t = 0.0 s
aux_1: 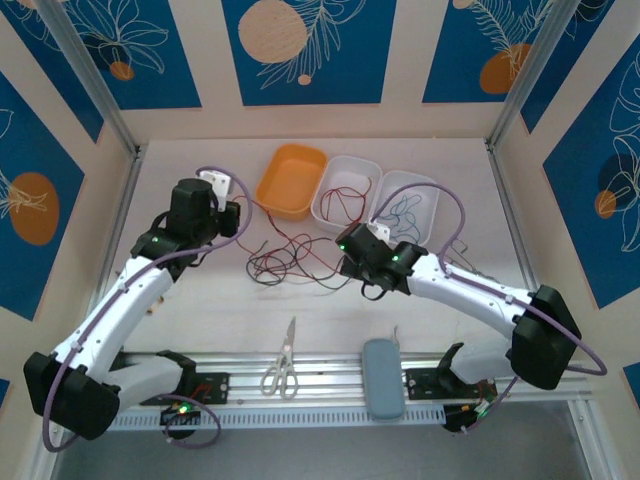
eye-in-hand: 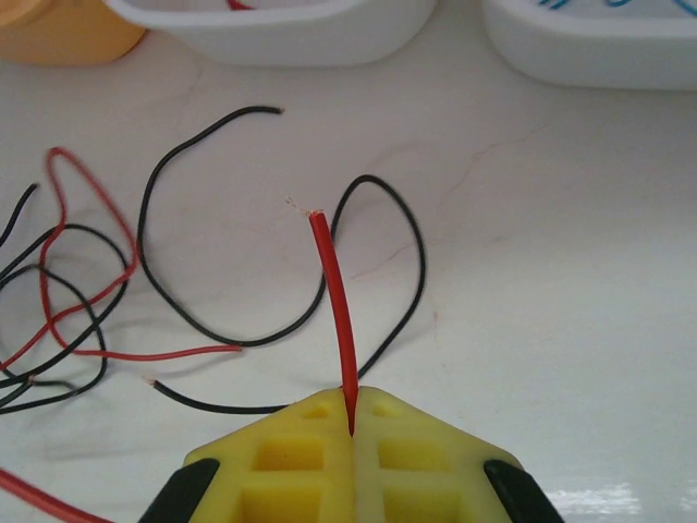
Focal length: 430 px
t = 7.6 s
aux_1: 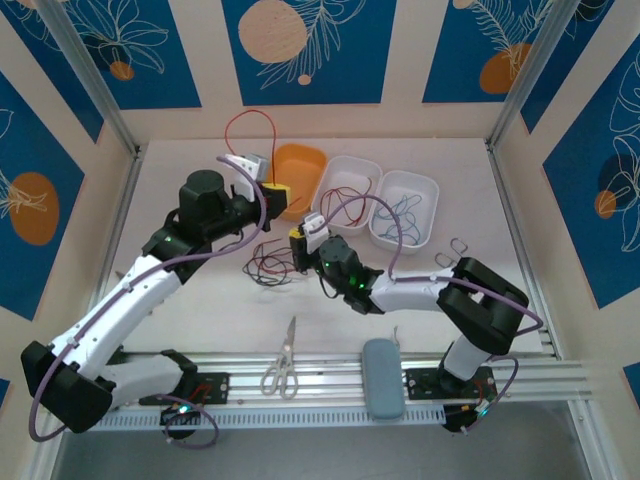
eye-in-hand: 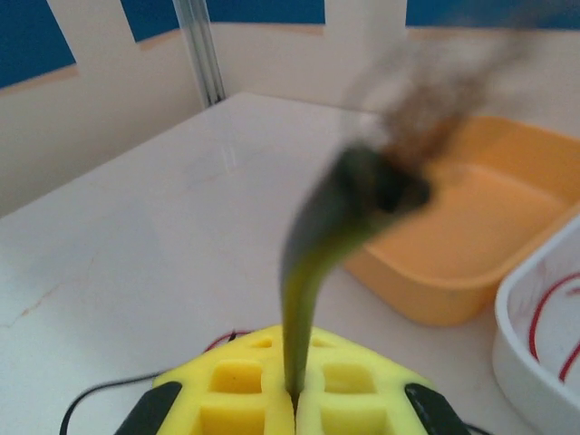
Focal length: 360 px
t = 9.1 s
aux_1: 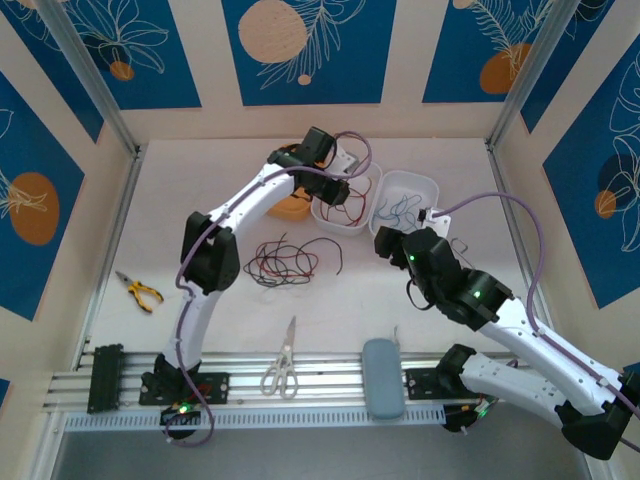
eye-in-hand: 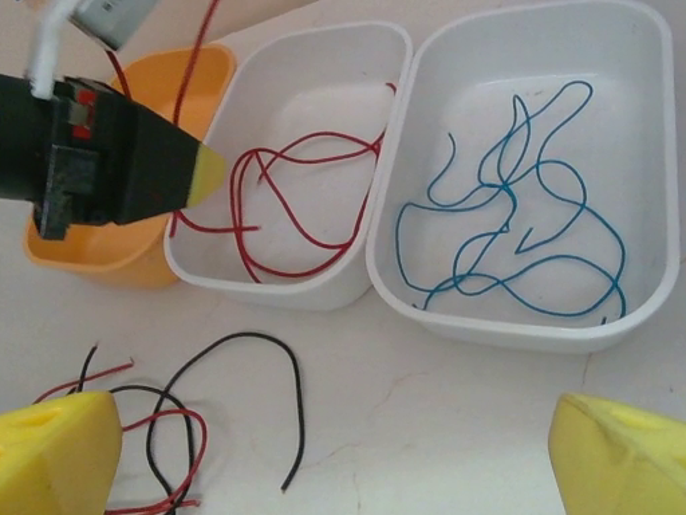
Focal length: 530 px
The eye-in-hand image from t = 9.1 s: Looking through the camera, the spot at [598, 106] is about 382 mm away.
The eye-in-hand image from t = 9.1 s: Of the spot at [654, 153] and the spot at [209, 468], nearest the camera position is the spot at [654, 153].
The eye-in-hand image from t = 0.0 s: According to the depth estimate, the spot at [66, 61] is 255 mm from the camera.
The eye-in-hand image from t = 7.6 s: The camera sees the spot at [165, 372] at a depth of 267 mm.
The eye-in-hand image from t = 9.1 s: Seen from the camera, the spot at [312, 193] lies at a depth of 441 mm.
